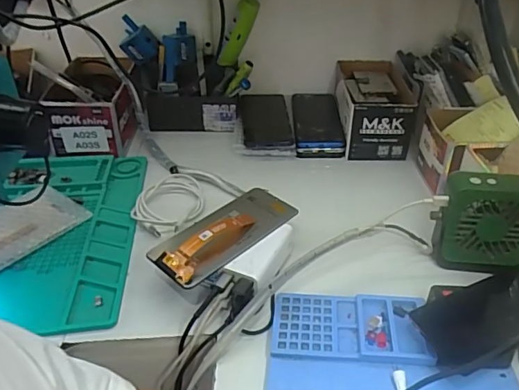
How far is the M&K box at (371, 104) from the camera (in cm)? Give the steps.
Endpoints: (376, 60), (376, 160)
True size ≈ 16.0 cm
Apparent size = 160 − 60 = 100 px
Focal length ≈ 470 px
Distance = focal length × true size ÷ apparent size = 470 × 16.0 ÷ 100 = 75.2 cm
